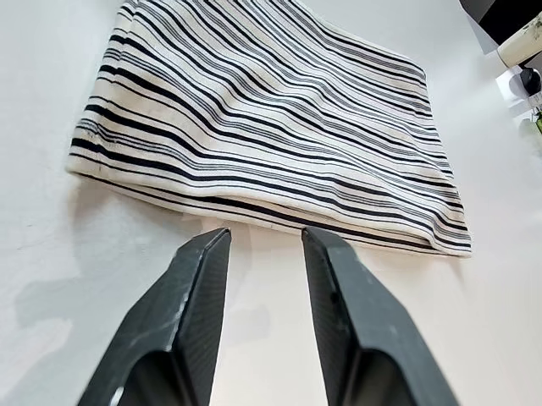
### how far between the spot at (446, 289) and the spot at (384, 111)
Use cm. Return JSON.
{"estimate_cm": 19.2}

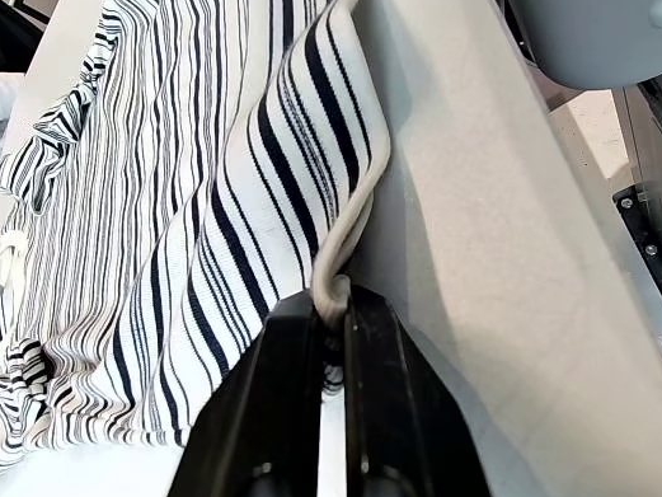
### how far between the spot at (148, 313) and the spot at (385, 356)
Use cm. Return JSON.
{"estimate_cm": 13.3}

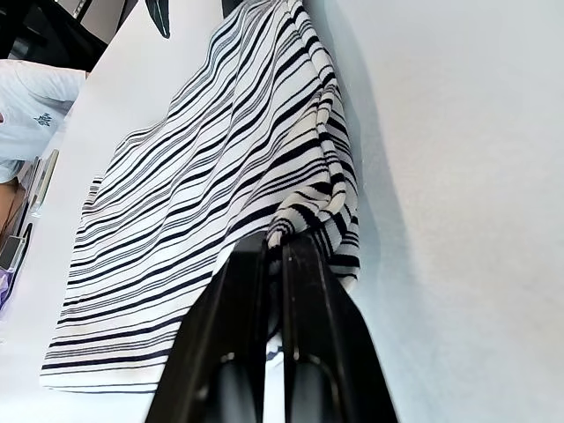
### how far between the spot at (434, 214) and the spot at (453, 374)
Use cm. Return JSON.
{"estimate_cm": 6.2}

